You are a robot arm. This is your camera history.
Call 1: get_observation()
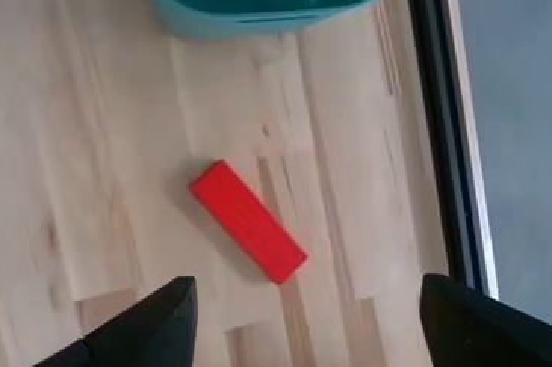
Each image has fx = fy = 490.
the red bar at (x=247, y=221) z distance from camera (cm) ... 33
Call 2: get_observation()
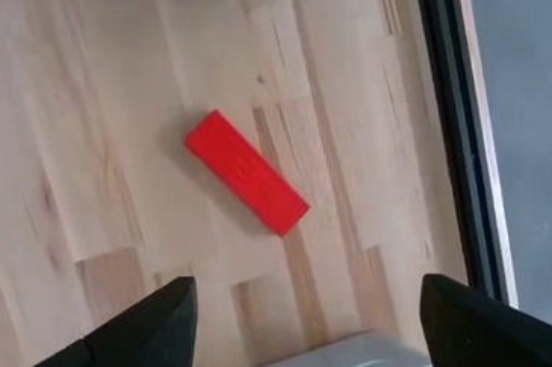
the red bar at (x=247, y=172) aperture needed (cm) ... 3
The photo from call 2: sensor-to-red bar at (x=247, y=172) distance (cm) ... 32
